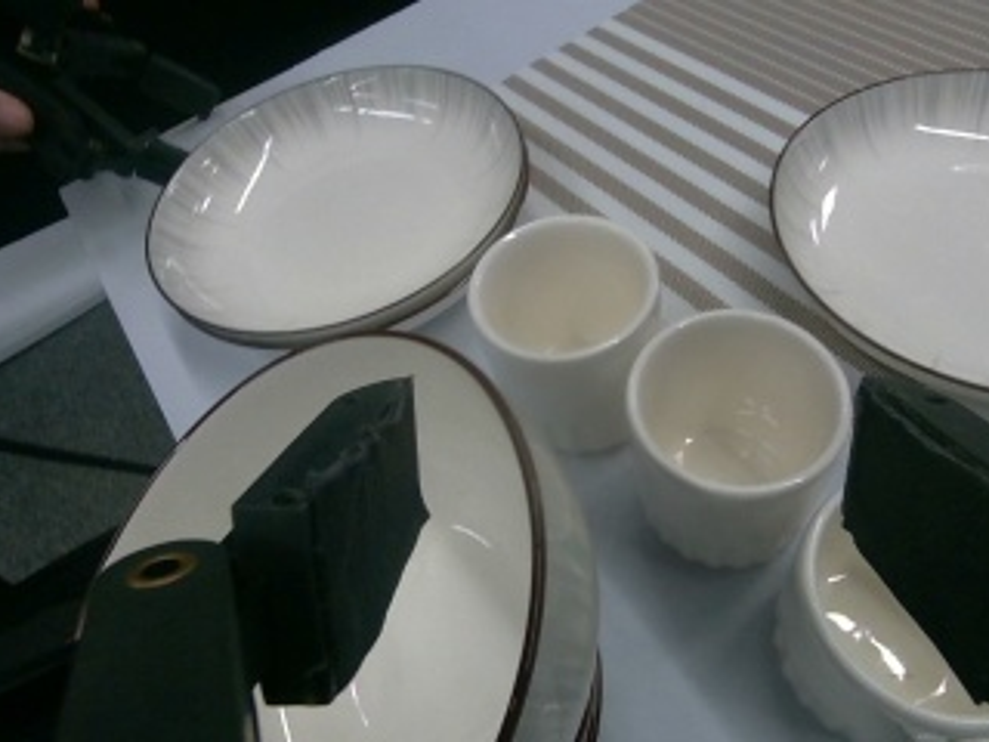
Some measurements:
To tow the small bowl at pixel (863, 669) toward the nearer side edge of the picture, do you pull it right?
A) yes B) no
A)
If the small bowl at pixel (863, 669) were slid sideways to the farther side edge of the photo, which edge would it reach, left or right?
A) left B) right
A)
